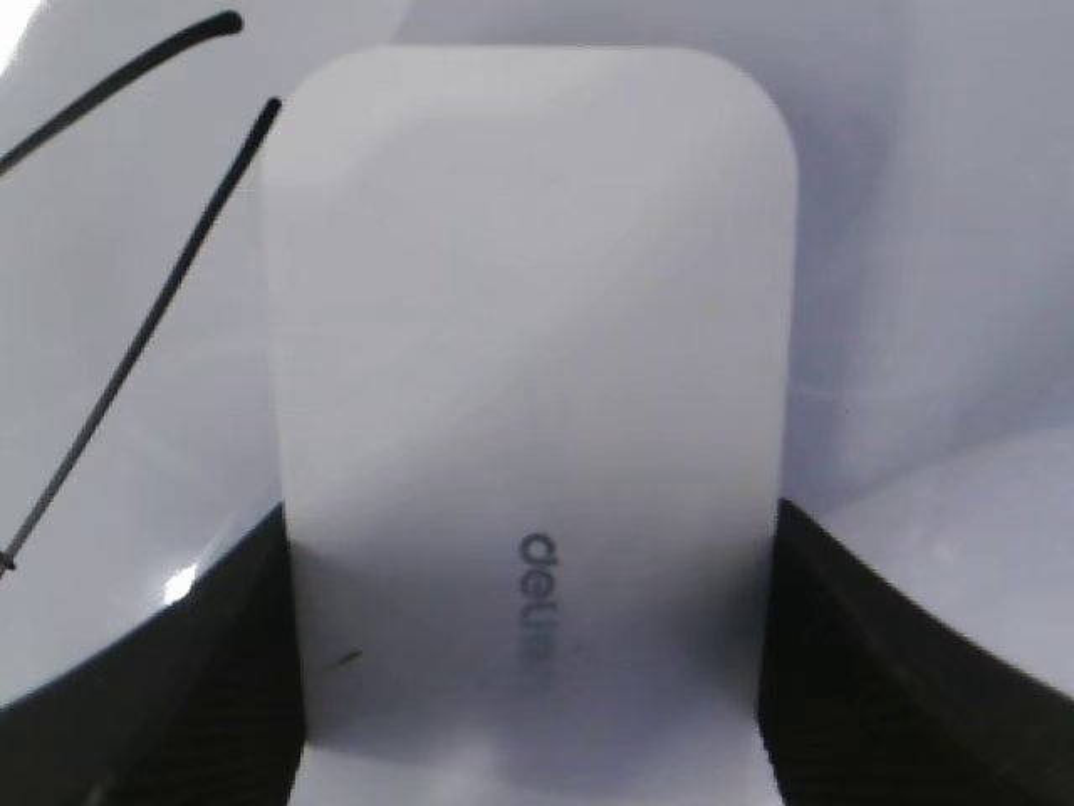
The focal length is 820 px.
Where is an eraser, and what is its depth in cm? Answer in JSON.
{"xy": [527, 304], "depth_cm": 9.5}
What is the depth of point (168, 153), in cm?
13.2
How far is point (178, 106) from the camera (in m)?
0.130
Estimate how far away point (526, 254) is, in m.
0.094
